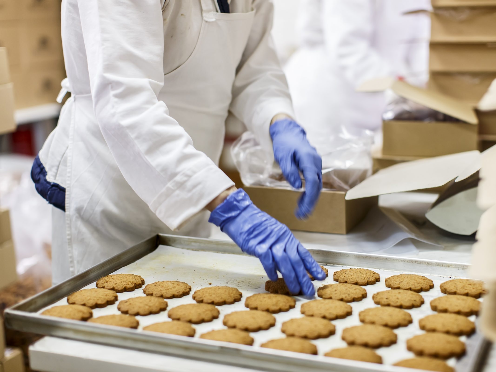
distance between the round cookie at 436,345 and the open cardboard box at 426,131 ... 72 cm
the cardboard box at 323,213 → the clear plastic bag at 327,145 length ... 20 cm
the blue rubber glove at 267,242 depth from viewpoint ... 134 cm
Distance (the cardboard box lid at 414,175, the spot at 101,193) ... 59 cm
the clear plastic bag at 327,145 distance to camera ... 179 cm
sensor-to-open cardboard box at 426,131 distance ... 179 cm
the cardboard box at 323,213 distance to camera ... 164 cm
